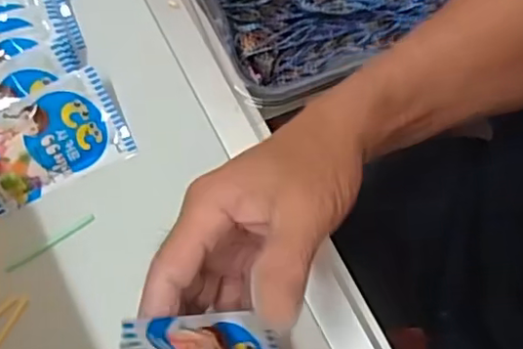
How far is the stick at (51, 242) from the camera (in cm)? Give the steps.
Opposite edges: (7, 272), (94, 216)
Real size ≈ 6.8 cm
Apparent size = √((94 − 7)² + (272 − 216)²) = 103 px
Focal length ≈ 600 px
Depth = focal length × real size ÷ apparent size = 600 × 6.8 ÷ 103 = 39.6 cm
